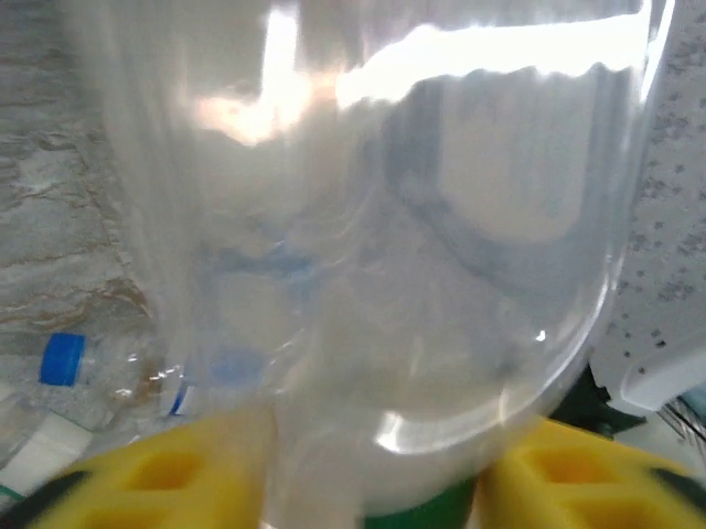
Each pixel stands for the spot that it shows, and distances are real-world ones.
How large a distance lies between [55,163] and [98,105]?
88mm

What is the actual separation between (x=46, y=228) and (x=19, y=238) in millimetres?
19

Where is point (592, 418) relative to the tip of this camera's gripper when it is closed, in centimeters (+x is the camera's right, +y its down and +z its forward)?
(21.5, 10.7, 30.3)

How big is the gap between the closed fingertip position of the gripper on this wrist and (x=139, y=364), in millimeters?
265

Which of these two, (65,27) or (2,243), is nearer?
(2,243)

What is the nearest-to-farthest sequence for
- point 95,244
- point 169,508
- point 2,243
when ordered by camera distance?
1. point 169,508
2. point 2,243
3. point 95,244

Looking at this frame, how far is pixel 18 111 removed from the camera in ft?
1.149

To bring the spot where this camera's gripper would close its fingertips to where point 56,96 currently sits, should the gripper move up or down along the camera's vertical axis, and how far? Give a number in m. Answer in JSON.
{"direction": "up", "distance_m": 0.185}

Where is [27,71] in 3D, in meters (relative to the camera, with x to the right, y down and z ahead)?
(-0.291, -0.170, 0.376)

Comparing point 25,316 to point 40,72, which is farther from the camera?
point 40,72

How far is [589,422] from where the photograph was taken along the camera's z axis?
401 mm

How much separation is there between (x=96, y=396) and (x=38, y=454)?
0.043m

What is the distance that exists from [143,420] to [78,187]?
0.641 ft

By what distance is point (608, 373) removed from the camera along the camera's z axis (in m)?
0.388

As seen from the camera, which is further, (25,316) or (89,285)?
(89,285)

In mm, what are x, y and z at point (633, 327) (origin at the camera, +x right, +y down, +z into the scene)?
(249, 57, 387)

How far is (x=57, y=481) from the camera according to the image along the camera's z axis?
6.3cm

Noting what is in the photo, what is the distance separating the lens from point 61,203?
331 mm

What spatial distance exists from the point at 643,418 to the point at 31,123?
59.7cm

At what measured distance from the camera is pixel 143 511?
56mm

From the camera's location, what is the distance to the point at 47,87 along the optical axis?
0.379 meters

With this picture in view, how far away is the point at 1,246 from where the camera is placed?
29.1cm

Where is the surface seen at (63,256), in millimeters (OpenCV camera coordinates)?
(-214, -7, 312)

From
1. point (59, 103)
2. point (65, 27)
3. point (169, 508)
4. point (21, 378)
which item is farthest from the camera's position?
point (65, 27)

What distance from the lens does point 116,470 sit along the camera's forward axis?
0.070 metres

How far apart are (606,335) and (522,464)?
395 millimetres

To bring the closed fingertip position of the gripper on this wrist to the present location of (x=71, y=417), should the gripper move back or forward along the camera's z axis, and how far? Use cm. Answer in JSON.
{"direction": "forward", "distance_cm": 17.1}
